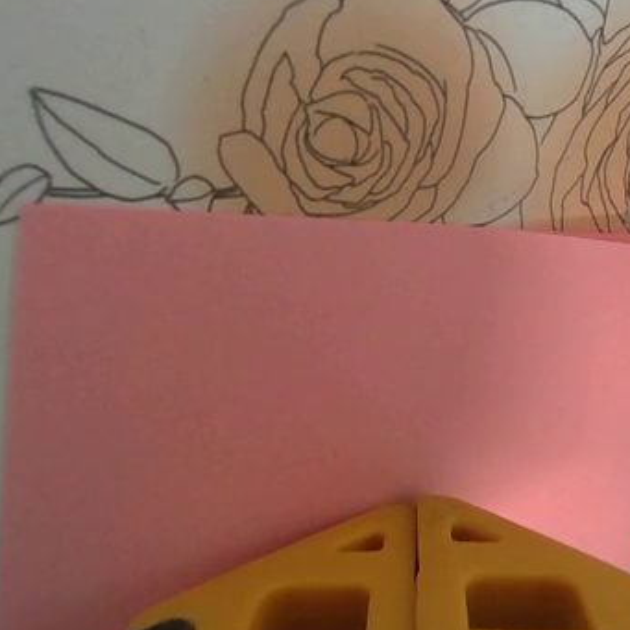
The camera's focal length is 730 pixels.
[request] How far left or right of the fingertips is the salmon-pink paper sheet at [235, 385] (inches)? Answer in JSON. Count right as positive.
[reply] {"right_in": -0.7}
